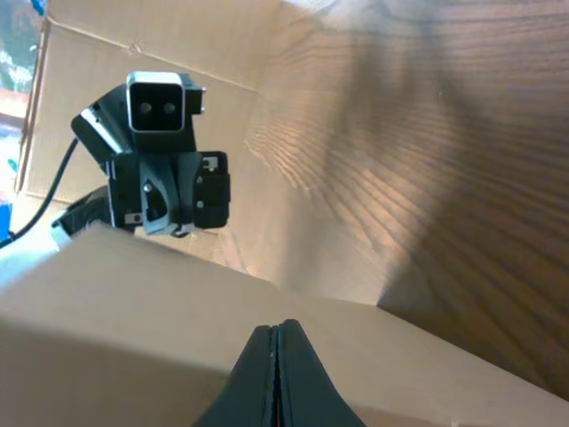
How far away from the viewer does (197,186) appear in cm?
32.6

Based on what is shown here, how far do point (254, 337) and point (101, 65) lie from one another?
0.928 metres

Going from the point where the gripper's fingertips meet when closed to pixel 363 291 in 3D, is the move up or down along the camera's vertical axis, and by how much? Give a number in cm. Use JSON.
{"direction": "down", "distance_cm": 3.6}

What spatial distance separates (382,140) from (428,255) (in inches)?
5.30

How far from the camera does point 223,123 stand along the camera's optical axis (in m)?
0.942

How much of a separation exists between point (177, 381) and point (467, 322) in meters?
0.208

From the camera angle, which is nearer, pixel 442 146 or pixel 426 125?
pixel 442 146

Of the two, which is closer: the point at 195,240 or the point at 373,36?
the point at 373,36

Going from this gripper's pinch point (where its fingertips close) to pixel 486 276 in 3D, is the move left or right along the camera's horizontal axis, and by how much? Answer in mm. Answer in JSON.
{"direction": "right", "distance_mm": 125}

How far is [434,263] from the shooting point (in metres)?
0.278

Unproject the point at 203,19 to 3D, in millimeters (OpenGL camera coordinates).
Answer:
(-183, 439, -860)

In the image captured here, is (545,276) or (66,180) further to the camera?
(66,180)

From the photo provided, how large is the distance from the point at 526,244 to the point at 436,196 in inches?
3.26

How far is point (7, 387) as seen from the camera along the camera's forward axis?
3.29 inches

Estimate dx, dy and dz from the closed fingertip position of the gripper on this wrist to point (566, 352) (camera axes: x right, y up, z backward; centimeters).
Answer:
(13.8, -3.3, -9.2)

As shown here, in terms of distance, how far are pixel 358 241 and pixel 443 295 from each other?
124 millimetres

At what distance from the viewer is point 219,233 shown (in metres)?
1.004

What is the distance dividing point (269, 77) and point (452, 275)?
0.690m

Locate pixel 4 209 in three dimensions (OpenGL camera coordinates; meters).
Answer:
(-0.657, 0.010, -0.881)

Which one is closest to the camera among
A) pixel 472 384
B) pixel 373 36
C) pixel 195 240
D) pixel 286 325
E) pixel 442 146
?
pixel 286 325

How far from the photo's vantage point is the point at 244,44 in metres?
0.899

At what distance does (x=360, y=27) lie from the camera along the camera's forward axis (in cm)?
47.0

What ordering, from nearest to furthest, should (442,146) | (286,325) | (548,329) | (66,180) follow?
(286,325)
(548,329)
(442,146)
(66,180)

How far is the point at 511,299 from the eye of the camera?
0.217 metres

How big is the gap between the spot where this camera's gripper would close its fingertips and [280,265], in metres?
0.470

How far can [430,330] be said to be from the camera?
269mm

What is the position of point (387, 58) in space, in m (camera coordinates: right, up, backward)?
(0.106, 0.160, -0.397)
